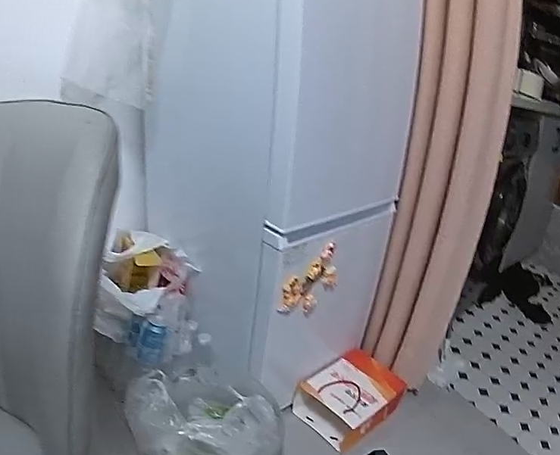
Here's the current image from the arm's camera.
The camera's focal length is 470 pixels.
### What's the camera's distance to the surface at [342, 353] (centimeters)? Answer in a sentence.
From the lens, the surface at [342, 353] is about 134.9 centimeters away.

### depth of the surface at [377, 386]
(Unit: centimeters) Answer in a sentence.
Along the camera's viewing axis, the surface at [377, 386] is 125.5 centimeters out.

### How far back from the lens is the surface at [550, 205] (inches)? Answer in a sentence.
The range from the camera to the surface at [550, 205] is 94.3 inches.

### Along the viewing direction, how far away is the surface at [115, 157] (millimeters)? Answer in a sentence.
The surface at [115, 157] lies at roughly 471 millimeters from the camera.

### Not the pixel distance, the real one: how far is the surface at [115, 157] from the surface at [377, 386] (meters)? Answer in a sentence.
The segment joining the surface at [115, 157] and the surface at [377, 386] has a length of 1.044 meters.

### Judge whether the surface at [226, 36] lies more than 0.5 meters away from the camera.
Yes

